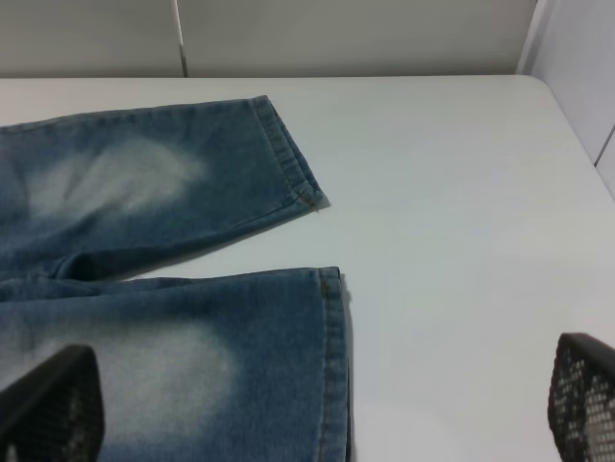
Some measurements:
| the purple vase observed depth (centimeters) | purple vase not found |
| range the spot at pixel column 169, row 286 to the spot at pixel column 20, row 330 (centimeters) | 11 |
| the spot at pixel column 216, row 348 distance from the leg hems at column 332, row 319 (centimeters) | 9 |
